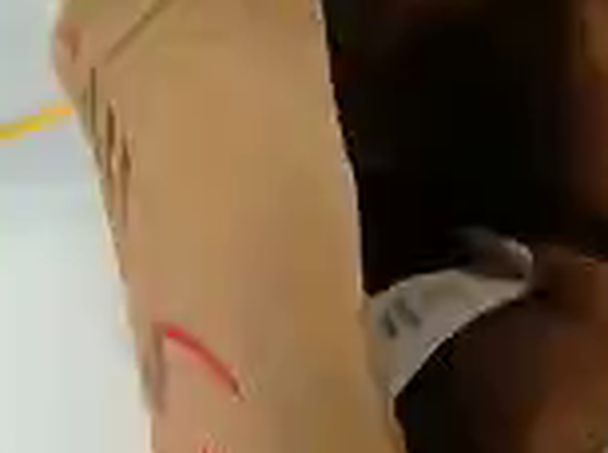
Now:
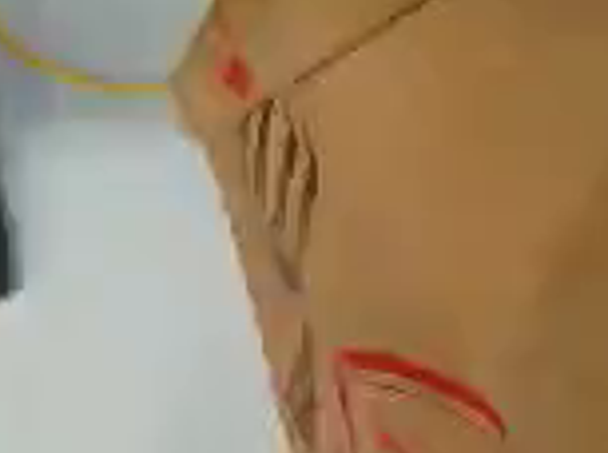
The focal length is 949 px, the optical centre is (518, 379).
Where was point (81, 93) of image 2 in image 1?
out of view
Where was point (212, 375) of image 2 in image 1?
out of view
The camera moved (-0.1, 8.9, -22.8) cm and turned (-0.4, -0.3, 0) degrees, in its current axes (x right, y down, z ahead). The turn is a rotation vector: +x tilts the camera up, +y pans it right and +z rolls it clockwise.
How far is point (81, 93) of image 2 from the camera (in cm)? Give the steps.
Same point in image 1: out of view, so can't triangulate
Depth by eye: about 62.5 cm
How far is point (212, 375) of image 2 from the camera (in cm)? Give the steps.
Same point in image 1: out of view, so can't triangulate
Depth by eye: about 67.1 cm
